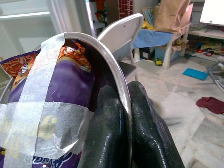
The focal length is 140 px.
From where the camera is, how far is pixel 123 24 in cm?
60.5

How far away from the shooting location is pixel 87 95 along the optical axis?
0.11 metres

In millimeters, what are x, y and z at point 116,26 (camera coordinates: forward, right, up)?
(562, 18, 226)

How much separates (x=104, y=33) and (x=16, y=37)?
0.36 m

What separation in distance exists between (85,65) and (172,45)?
1.56 m

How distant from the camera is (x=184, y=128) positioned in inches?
37.55

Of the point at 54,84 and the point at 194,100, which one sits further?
the point at 194,100

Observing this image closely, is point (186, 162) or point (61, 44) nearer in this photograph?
point (61, 44)

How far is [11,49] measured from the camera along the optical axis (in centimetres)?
57.2

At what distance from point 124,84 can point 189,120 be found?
110.6 cm

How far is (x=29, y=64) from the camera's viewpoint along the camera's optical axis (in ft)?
0.42

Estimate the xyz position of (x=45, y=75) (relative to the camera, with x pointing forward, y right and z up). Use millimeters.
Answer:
(106, -50, 6)

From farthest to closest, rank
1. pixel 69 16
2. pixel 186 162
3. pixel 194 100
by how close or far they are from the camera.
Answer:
pixel 194 100, pixel 186 162, pixel 69 16

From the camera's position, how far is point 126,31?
27.15 inches

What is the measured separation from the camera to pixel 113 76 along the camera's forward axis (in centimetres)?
8.9

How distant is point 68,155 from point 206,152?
3.257 ft

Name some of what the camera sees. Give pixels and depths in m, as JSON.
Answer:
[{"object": "purple snack bag", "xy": [53, 87], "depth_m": 0.100}]

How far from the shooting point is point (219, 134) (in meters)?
0.89
